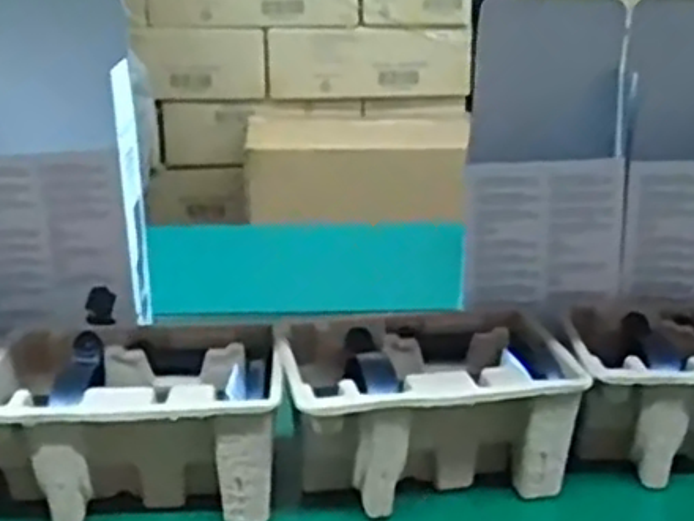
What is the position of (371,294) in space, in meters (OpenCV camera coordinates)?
(0.037, 0.050, 1.336)

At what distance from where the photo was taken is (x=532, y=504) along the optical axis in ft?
2.34

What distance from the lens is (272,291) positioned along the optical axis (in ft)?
4.70

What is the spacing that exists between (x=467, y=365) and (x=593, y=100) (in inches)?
12.39

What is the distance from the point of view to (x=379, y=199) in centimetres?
183.5

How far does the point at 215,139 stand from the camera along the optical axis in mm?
2210

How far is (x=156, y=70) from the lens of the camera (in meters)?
2.18

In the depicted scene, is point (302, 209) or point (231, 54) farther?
point (231, 54)

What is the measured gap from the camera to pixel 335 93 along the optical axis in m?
2.19

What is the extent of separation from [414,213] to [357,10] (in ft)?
1.85

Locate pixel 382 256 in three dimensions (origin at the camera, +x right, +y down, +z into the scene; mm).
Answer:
(55, -6, 1373)

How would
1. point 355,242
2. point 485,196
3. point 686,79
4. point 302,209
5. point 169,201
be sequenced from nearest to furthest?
1. point 485,196
2. point 686,79
3. point 355,242
4. point 302,209
5. point 169,201

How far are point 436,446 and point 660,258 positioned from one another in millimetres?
295

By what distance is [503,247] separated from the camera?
835 mm

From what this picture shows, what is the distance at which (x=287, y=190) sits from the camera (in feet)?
6.21

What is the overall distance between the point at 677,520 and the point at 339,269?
760 millimetres

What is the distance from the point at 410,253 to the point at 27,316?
621 mm

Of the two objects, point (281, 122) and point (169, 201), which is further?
point (169, 201)

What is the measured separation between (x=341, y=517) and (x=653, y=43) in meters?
0.58

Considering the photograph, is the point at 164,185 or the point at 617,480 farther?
the point at 164,185

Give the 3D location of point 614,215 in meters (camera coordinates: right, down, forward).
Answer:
(0.245, -0.041, 0.815)

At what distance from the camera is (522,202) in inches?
31.97

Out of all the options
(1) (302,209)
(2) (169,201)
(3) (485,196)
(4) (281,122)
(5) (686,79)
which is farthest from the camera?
(2) (169,201)
